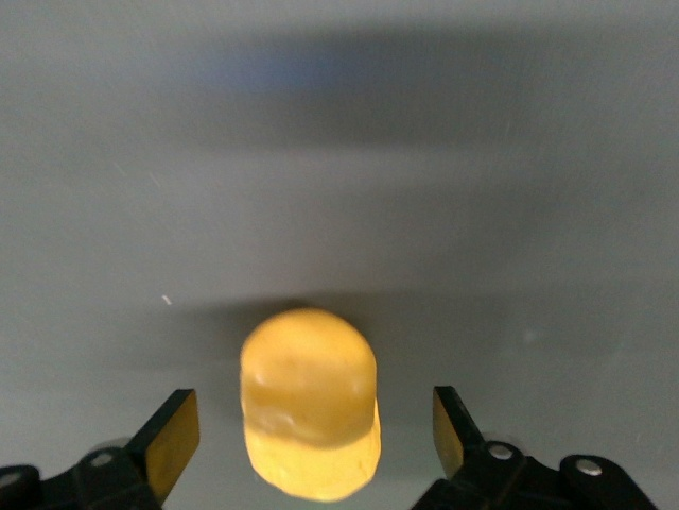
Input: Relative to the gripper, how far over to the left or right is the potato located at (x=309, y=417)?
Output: The lateral offset of the potato located at (x=309, y=417) from the gripper fingertips is 0.2 centimetres to the left.
